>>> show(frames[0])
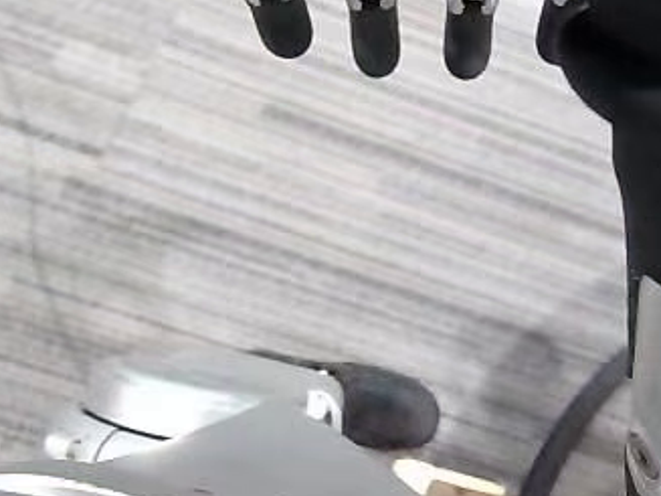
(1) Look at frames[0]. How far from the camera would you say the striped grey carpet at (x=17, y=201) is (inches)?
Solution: About 24.5 in.
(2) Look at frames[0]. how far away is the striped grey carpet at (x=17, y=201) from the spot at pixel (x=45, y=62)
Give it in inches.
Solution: About 5.6 in.
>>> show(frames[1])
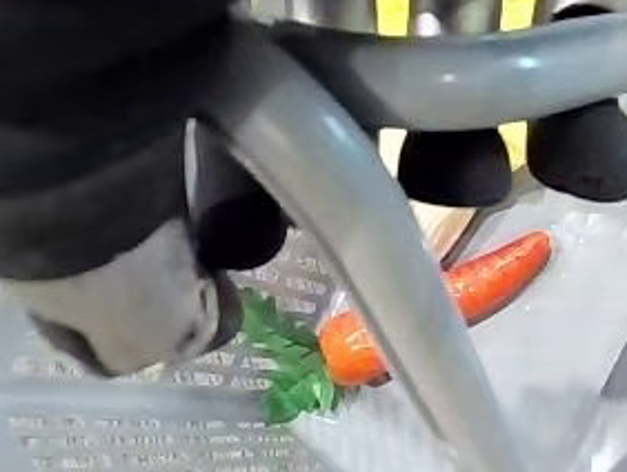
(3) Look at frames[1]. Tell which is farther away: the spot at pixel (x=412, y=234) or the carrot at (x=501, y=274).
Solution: The carrot at (x=501, y=274).
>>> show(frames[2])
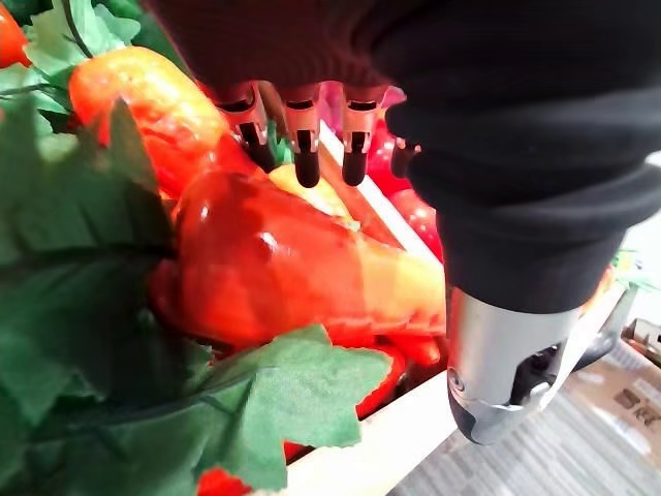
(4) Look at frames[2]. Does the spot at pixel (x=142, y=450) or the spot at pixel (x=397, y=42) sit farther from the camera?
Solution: The spot at pixel (x=142, y=450).
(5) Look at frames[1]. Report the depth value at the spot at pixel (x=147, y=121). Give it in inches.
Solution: About 2.4 in.
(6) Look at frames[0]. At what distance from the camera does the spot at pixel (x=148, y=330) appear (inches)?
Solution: About 23.1 in.
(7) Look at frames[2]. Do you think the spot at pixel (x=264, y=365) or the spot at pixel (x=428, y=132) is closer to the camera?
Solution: The spot at pixel (x=428, y=132).
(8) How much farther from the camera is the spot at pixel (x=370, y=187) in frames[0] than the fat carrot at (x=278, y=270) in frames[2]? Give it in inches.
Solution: 20.6 in.
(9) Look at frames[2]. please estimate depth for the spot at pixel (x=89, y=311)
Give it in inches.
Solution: About 3.1 in.
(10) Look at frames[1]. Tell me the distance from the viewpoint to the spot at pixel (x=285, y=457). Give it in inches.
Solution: About 14.8 in.
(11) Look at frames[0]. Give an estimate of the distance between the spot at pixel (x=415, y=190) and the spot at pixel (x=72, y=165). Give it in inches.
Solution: About 12.8 in.
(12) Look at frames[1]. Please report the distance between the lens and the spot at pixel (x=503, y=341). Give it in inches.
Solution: About 14.7 in.
